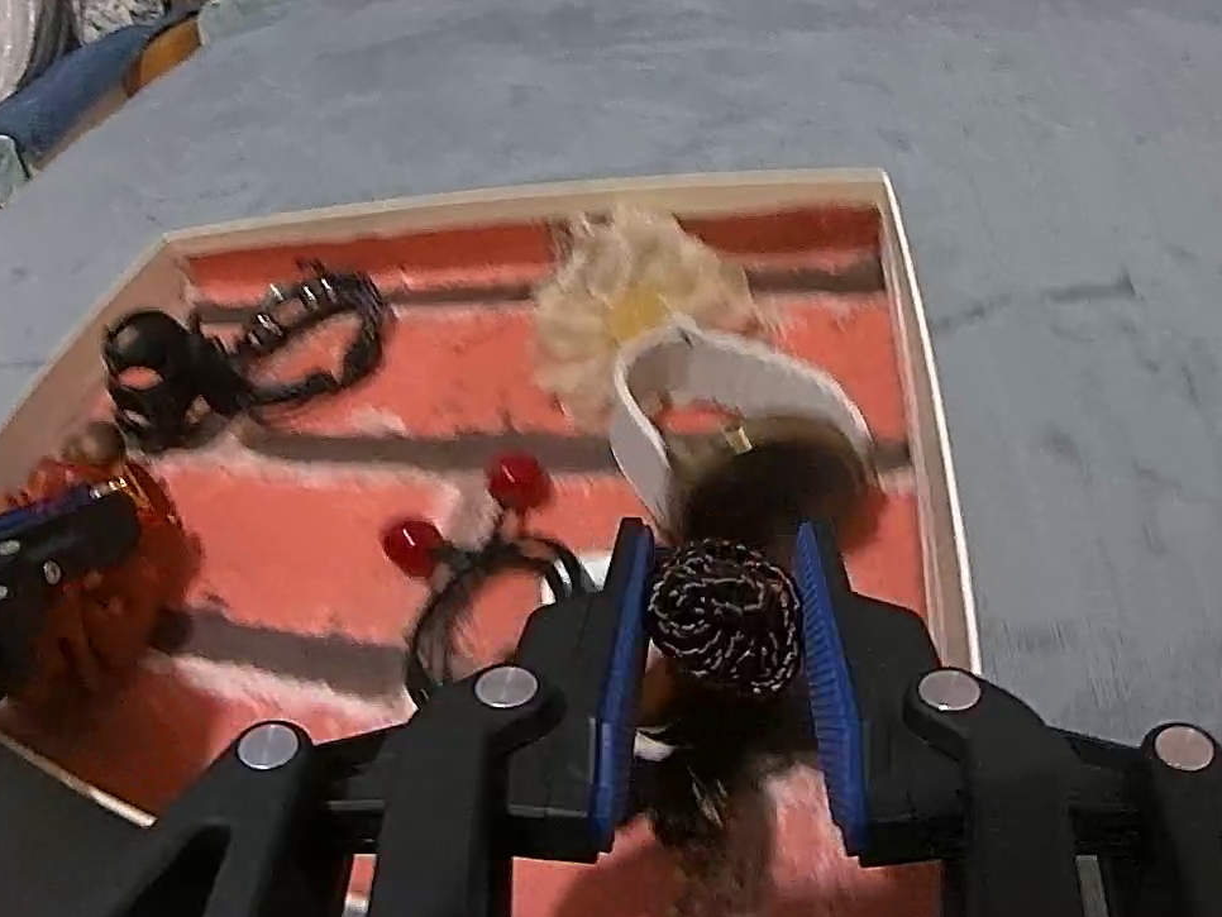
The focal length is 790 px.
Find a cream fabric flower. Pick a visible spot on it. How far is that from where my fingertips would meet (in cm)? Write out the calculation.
Where the fingertips would meet: pixel (722, 565), depth ~ 12.9 cm
Cream fabric flower: pixel (628, 272), depth ~ 24.0 cm
Forward = object depth - fingertip depth = 24.0 - 12.9 = 11.1 cm
Right of the fingertips ~ -2.8 cm
Down from the fingertips ~ -6.0 cm
Straight-line distance = sqrt(forward**2 + right**2 + down**2) = sqrt(11.1**2 + (-2.8)**2 + (-6.0)**2) = 12.9 cm
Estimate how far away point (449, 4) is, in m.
0.69
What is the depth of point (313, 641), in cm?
17.6
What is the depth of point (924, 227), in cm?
29.9
